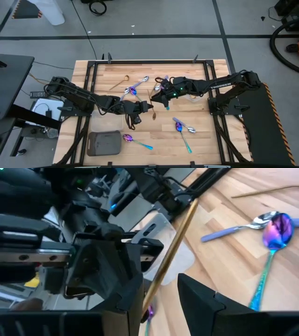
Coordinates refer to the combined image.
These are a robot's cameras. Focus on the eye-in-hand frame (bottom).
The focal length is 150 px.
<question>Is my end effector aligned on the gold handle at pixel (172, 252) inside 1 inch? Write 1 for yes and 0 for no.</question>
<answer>1</answer>
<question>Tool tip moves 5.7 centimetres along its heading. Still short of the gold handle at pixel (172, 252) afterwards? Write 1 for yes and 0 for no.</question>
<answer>0</answer>
